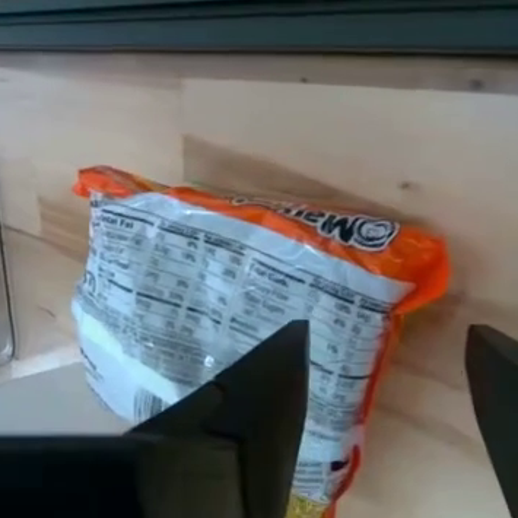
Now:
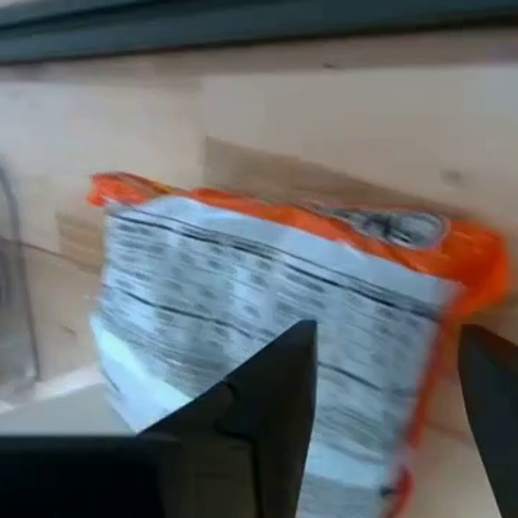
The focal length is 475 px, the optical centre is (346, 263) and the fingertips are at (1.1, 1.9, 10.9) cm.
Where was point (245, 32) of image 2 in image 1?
[234, 44]
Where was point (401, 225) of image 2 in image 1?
[360, 230]
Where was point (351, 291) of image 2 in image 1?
[311, 287]
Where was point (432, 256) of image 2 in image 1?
[385, 258]
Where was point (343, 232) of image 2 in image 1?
[307, 234]
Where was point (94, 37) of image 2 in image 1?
[82, 34]
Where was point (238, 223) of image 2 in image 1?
[212, 221]
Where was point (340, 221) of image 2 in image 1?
[305, 224]
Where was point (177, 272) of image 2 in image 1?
[155, 262]
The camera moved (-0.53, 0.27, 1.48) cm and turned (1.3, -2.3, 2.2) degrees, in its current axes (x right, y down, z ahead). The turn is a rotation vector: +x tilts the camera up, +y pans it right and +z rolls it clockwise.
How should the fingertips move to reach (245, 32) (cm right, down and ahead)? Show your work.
Same point in image 1: (234, 44)
Lens distortion: small
Without the rotation = (234, 44) rotated by (-1.3, 2.3, -2.2) degrees = (247, 63)
Shift in y = 63 − 32 = 31 px
Pixels from centre = 63 − 263 = -200 px
Depth = (focal length × move down − pixels from centre × move ahead) ÷ shift = (475 × 0.27 − (-200) × 1.48) ÷ 31 = (128.25 − (-296)) ÷ 31 = 424.25 ÷ 31 = 13.7 cm
Right of the camera = (x − centre x) × depth ÷ focal length = (245 − 346) × 13.7 ÷ 475 = -2.9 cm
Down from the camera = (y − centre y) × depth ÷ focal length = (32 − 263) × 13.7 ÷ 475 = -6.7 cm
Offset = (right, down, depth) − fingertips = (-2.9, -6.7, 13.7) − (1.1, 1.9, 10.9) = (-4.0, -8.6, 2.8) cm
Would the fingertips close on that exact spot? no
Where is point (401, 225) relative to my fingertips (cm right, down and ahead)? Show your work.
Same point in image 1: (360, 230)
Lens distortion: small
Without the rotation = (360, 230) rotated by (-1.3, 2.3, -2.2) degrees = (378, 240)
Shift in x = 378 − 401 = -23 px
Pixels from centre = 378 − 346 = 32 px
Depth = (focal length × move right − pixels from centre × move ahead) ÷ shift = (475 × (-0.53) − 32 × 1.48) ÷ (-23) = (-251.75 − 47.36) ÷ (-23) = -299.11 ÷ (-23) = 13.0 cm
Right of the camera = (x − centre x) × depth ÷ focal length = (401 − 346) × 13.0 ÷ 475 = 1.5 cm
Down from the camera = (y − centre y) × depth ÷ focal length = (225 − 263) × 13.0 ÷ 475 = -1.0 cm
Offset = (right, down, depth) − fingertips = (1.5, -1.0, 13.0) − (1.1, 1.9, 10.9) = (0.4, -2.9, 2.1) cm
Would the fingertips close on that exact spot? no
